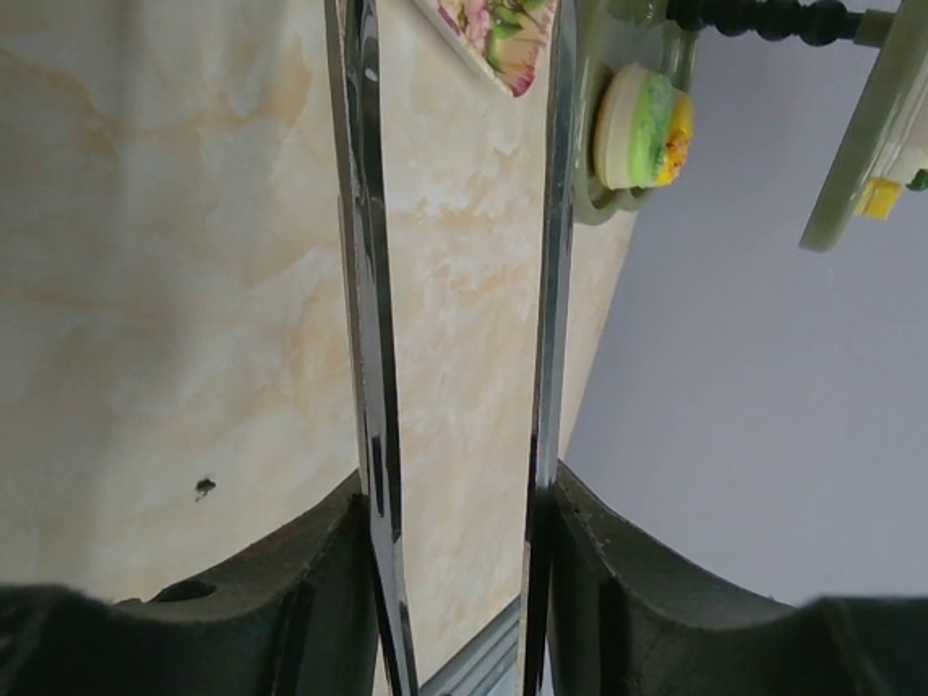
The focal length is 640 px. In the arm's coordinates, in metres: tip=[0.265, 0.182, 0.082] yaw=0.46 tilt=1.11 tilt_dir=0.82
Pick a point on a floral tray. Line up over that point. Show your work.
Floral tray: at (497, 26)
Where the gripper would land: (242, 391)
Offset right in the image ≈ 0.138 m
Offset up in the image ≈ 0.085 m
Image right, in the arm's axes = (cos(yaw), sin(yaw)) = (cos(0.46), sin(0.46)) = (0.896, 0.444)
Image up, in the arm's axes = (-sin(yaw), cos(yaw)) = (-0.444, 0.896)
Move = offset right * image right + offset up * image up = 0.138 * (0.896, 0.444) + 0.085 * (-0.444, 0.896) = (0.086, 0.137) m
Goal = tip + move = (0.265, 0.182) + (0.086, 0.137) = (0.351, 0.319) m
Length of the move = sqrt(0.086^2 + 0.137^2) = 0.162 m
Lined up already (within 0.02 m)? 0.162 >= 0.02, so no
